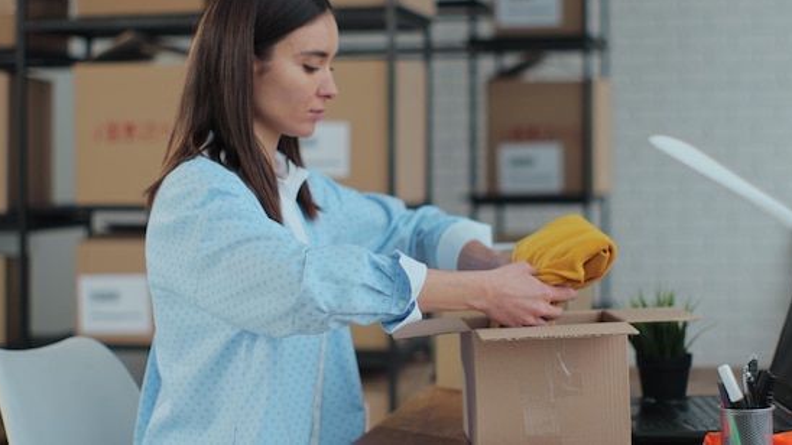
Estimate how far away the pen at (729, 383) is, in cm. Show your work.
Edge pixels: (725, 363), (734, 407)
Real size parallel to the image plane ≈ 5.4 cm
Apparent size = √((734 - 725)² + (407 - 363)²) = 45 px
Focal length ≈ 1180 px
Distance = focal length × real size / apparent size = 1180 × 5.4 / 45 = 141.6 cm
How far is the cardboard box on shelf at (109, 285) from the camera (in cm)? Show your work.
Edge pixels: (114, 238), (114, 342)
Real size parallel to the image plane ≈ 29.2 cm
Apparent size = 342 - 238 = 104 px
Distance = focal length × real size / apparent size = 1180 × 29.2 / 104 = 331.3 cm
